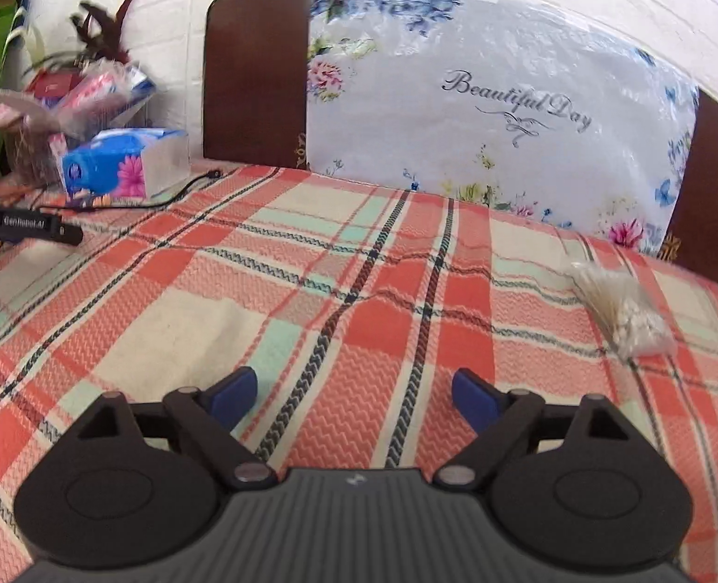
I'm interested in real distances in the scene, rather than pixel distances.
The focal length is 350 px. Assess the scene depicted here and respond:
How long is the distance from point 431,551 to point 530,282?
0.220m

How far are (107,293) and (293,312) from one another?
0.405ft

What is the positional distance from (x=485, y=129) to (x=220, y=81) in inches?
13.09

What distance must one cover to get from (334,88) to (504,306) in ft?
0.960

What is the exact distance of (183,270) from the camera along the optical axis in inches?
7.93

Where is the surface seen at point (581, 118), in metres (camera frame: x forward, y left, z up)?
(0.277, -0.236, 0.182)

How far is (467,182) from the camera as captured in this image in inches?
14.12

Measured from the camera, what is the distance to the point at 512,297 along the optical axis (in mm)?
211

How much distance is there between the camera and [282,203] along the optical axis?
29.7cm

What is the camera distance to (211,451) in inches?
2.46

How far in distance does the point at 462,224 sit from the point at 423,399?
0.592ft

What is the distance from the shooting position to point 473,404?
4.76 inches

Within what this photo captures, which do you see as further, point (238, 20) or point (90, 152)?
point (238, 20)

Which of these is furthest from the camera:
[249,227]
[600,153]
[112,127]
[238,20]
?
[112,127]

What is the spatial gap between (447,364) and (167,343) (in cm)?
14.0

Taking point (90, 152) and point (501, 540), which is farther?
point (90, 152)

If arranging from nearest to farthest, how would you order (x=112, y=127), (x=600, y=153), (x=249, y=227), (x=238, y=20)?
(x=249, y=227) < (x=600, y=153) < (x=238, y=20) < (x=112, y=127)

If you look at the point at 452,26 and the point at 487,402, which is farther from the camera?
the point at 452,26

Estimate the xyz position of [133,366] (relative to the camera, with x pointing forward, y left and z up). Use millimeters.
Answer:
(138, 108, -36)

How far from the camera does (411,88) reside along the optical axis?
1.037 feet

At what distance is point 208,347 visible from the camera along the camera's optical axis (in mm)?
155

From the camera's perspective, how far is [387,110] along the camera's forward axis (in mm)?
336

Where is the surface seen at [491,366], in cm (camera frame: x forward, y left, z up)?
(16.4, -6.7, -3.8)
